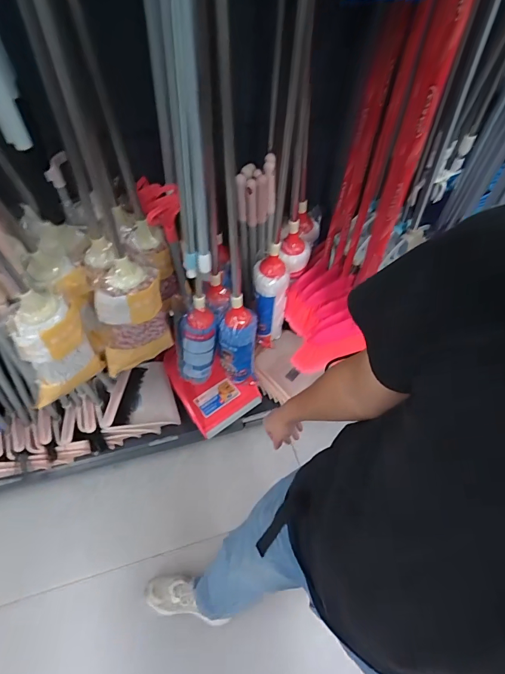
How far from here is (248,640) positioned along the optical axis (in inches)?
51.15

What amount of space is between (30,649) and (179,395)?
0.912 metres

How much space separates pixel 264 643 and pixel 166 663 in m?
0.328

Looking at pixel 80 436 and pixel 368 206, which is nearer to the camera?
pixel 368 206

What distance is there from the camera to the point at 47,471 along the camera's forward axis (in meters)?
1.350

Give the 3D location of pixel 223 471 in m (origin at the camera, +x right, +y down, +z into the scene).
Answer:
(-0.119, 0.554, 1.577)

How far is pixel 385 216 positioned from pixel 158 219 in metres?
0.503

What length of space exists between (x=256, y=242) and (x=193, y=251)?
10.55 inches

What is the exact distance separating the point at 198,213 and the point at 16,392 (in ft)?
2.501

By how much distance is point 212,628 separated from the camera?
4.307 feet

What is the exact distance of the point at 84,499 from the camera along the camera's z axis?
1.431 m

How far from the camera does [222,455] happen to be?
61.85 inches

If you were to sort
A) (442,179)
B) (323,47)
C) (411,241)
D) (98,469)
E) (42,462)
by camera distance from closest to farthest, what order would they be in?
(323,47), (442,179), (411,241), (42,462), (98,469)

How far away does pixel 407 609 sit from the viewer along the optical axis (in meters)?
0.330

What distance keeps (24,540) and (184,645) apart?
653mm

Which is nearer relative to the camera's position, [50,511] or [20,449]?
[20,449]

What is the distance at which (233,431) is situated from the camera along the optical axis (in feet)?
4.949

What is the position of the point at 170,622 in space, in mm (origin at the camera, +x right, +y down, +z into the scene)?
(-279, 968, 1303)

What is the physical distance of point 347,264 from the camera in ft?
3.759

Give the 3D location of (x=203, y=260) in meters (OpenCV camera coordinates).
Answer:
(-0.109, -0.172, 0.861)

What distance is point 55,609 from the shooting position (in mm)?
1275

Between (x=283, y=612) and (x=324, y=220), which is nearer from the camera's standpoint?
(x=324, y=220)

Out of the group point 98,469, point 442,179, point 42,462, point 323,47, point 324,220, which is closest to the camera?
point 323,47
